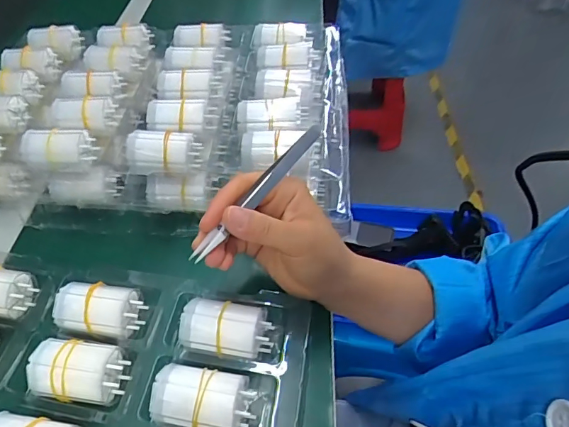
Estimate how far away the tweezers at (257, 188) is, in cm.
29.2
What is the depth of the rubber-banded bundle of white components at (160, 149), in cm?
38.2
